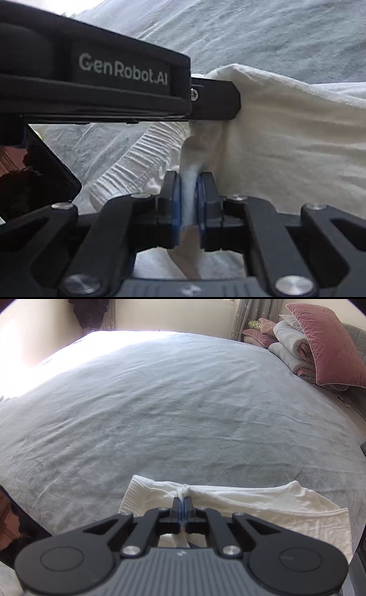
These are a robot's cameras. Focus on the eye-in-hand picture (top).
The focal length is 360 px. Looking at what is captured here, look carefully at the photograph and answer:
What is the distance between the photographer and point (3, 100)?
65 millimetres

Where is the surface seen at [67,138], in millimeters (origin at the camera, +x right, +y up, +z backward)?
(-126, 8, -383)

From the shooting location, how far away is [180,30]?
0.387 m

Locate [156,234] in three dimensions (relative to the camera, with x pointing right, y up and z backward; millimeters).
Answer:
(-7, -24, -98)

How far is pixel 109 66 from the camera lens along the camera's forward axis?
0.284ft

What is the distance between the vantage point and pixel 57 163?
31.3 centimetres

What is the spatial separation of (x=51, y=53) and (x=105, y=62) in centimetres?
1.6

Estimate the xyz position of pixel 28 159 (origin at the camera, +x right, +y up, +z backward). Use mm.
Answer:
(-136, -13, -304)

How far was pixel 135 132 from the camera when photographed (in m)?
0.305

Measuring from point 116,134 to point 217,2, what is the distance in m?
0.188

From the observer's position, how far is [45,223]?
0.085 metres

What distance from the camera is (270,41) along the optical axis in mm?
272

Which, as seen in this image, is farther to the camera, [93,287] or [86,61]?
[86,61]

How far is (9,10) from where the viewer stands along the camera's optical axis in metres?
0.062

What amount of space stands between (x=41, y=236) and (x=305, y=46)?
0.224 meters

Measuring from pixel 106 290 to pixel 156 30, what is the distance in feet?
1.342

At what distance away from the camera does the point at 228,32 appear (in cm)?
32.2

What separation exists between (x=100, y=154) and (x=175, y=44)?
0.143 m

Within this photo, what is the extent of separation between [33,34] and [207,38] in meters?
0.287
